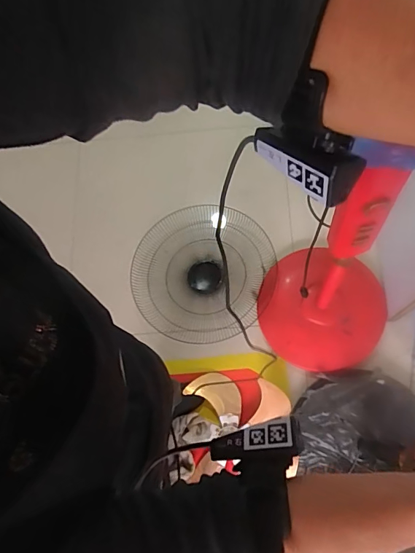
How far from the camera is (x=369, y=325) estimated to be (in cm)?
129.6

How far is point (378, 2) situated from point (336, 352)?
1246mm

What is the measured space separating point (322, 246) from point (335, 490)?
123.4 centimetres

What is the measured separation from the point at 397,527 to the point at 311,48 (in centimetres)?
28.2

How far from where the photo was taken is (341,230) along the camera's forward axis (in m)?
0.79

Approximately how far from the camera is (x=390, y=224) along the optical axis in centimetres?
126.0

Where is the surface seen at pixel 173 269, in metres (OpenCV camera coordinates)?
(-0.124, -0.023, 1.568)

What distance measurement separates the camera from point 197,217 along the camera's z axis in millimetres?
1604

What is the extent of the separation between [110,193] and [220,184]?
0.46 meters

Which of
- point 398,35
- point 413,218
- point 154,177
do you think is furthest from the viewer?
point 154,177

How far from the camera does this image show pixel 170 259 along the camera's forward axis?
158.6 centimetres

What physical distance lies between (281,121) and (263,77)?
1.11 inches

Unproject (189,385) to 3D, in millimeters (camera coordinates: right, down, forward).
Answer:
(-58, 370, 1399)

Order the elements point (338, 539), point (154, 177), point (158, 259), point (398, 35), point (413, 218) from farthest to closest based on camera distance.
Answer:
point (154, 177), point (158, 259), point (413, 218), point (338, 539), point (398, 35)

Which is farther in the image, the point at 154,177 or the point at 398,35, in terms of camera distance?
the point at 154,177

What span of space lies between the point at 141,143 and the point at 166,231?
0.44m

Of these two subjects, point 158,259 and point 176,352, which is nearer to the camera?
point 176,352

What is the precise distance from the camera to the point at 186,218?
1613 mm

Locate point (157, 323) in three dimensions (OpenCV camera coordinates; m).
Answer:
(-0.174, 0.166, 1.480)

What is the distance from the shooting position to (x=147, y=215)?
1777mm

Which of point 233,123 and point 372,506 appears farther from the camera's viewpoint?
point 233,123

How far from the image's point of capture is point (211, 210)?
1595mm

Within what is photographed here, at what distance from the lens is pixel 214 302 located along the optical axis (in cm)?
150.9
